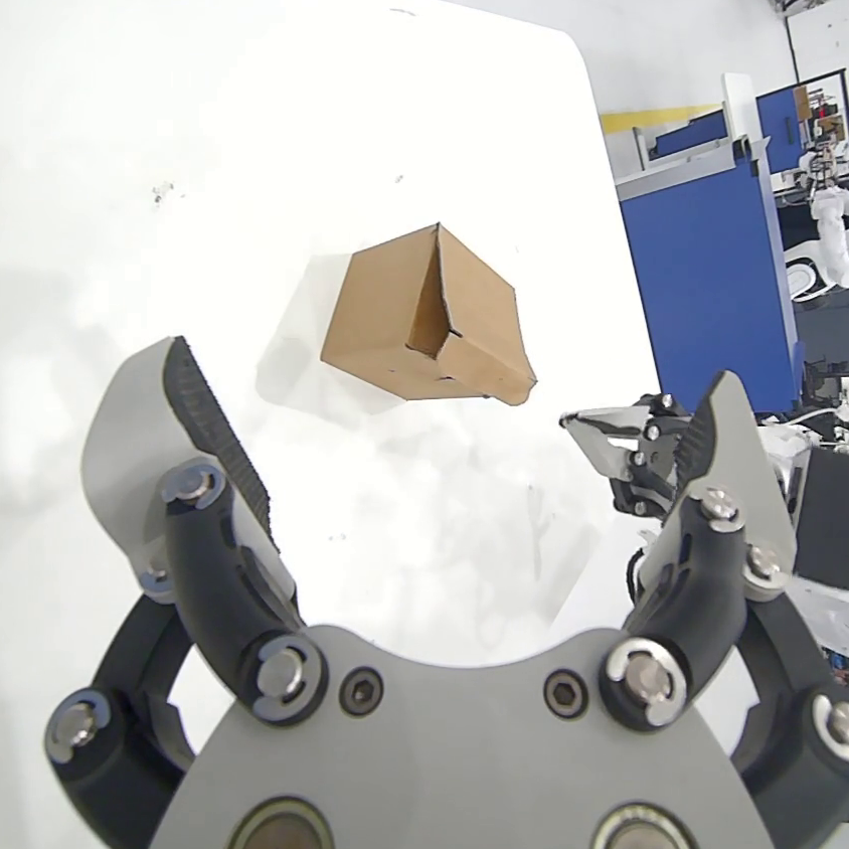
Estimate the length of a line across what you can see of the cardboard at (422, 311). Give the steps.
Real span ≈ 12.2 cm
Edge pixels: (342, 286), (522, 343)
Span in pixels = √((522 - 342)² + (343 - 286)²) = 189 px
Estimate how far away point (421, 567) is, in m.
0.356
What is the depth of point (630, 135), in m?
2.763
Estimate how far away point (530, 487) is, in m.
0.473
